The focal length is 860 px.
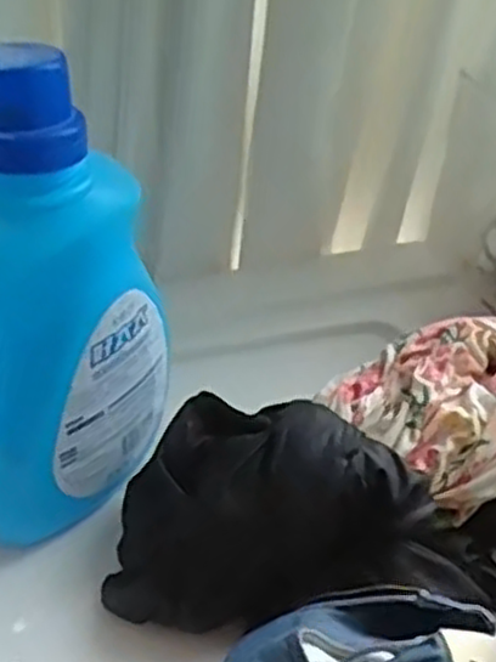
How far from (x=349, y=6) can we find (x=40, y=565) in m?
0.429

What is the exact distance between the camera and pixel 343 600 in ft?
1.594

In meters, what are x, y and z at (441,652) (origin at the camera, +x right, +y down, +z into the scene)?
(0.099, 0.164, 0.425)

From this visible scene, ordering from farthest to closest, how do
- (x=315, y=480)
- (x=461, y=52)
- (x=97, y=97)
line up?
(x=461, y=52), (x=97, y=97), (x=315, y=480)

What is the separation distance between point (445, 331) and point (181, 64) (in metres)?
0.254

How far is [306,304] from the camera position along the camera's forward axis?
771mm

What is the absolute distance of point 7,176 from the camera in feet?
1.383

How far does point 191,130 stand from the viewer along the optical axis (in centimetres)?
67.6

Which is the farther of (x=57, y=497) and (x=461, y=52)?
(x=461, y=52)

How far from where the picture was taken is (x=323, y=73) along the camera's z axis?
2.179ft

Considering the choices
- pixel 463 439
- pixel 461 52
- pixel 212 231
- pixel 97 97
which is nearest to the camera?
pixel 463 439

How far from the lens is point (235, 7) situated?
62.2 centimetres

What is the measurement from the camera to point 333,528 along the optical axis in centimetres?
47.6

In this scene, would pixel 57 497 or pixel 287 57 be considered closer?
pixel 57 497

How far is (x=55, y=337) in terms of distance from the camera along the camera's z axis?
47.8 centimetres

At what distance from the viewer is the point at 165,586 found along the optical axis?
0.481 meters

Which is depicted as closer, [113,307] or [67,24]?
[113,307]

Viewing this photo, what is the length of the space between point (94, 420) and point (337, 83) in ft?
1.043

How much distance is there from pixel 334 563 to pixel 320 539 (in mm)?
29

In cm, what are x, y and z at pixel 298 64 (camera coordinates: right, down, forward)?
(3.5, -18.9, 67.1)

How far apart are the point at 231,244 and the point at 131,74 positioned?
0.679 ft

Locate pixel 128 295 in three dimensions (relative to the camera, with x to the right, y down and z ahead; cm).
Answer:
(-6.8, -1.9, 49.6)

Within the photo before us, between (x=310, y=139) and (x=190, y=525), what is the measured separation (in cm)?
36.5
